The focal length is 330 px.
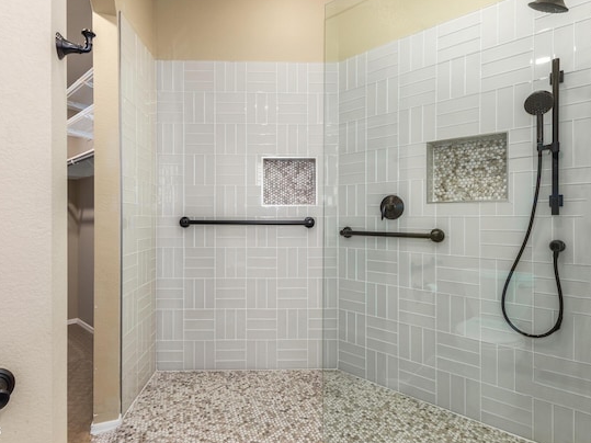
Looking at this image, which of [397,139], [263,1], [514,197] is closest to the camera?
[514,197]

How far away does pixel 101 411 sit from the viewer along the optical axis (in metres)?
1.51

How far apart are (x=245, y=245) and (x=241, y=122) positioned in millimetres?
782

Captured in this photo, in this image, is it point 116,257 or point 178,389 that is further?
point 178,389

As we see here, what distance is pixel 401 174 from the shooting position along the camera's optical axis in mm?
1745

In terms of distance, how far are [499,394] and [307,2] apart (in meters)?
2.35

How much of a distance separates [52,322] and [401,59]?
1.84m

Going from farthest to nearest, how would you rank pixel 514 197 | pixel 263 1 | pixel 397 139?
pixel 263 1 > pixel 397 139 > pixel 514 197

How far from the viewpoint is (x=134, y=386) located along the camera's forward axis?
1.72m

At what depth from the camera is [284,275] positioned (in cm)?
213

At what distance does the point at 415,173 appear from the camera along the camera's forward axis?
1.71 m

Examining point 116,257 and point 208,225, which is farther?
point 208,225

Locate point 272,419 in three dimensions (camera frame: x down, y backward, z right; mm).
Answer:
(968, -1630, -117)

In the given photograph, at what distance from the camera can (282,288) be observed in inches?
83.8

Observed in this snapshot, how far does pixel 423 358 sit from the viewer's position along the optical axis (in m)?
1.72

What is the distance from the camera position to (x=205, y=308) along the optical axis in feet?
6.88

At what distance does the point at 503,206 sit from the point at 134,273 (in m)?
1.80

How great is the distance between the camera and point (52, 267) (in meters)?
0.64

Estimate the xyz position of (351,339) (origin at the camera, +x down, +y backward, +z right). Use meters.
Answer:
(0.67, -1.93, 0.31)

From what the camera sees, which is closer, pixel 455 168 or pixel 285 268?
pixel 455 168

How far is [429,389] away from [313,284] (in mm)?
825

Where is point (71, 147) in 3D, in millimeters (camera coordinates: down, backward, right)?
(-678, -2905, -2053)

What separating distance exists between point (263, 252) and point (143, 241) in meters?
0.72
